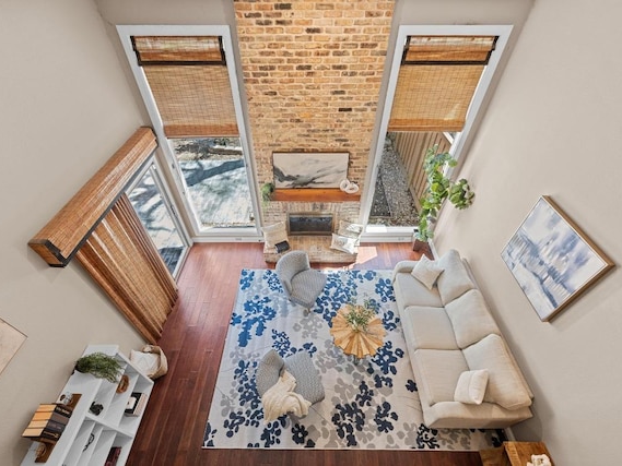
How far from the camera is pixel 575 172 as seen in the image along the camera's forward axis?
2689 mm

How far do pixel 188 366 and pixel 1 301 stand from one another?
234 cm

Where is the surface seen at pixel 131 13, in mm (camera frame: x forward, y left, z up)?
(3263, 1920, 2350)

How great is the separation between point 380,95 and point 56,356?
4388 mm

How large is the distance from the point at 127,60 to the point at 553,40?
4.55m

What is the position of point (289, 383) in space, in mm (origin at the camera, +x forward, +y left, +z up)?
(3328, 240, -1638)

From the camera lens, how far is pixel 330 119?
408 centimetres

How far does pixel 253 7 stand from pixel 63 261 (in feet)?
9.90

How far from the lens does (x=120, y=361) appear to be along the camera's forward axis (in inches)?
126

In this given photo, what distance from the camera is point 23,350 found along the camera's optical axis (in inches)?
90.1

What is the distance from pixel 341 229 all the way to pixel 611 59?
3666 mm

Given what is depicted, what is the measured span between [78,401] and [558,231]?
4461mm

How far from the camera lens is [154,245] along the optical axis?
13.8 ft

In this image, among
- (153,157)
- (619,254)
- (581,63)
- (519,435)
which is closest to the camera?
(619,254)

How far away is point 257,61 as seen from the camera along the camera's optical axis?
355 cm

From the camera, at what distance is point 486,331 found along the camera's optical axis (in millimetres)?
3508

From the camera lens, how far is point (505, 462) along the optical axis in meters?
3.09

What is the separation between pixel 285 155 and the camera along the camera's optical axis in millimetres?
4395

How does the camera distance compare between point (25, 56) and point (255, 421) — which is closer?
point (25, 56)

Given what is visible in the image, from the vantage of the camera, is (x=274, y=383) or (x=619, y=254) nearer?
(x=619, y=254)

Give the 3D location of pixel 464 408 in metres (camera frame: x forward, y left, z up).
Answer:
(3.09, -1.53, -1.76)

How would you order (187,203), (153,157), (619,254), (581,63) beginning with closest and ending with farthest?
(619,254) < (581,63) < (153,157) < (187,203)

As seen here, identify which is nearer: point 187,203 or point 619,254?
point 619,254
